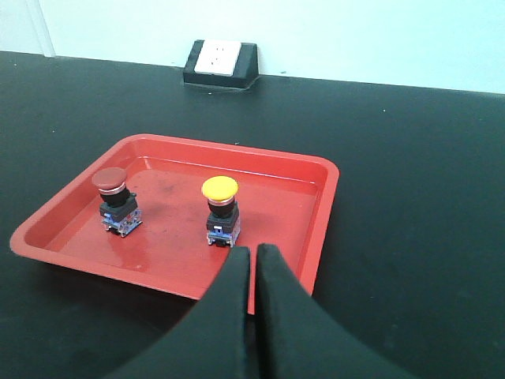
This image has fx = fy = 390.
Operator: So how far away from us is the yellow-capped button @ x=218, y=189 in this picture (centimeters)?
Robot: ~41.2 centimetres
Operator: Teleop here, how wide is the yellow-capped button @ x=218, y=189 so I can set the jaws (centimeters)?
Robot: ~3.7 centimetres
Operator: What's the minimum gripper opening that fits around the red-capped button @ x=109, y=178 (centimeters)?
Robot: ~3.7 centimetres
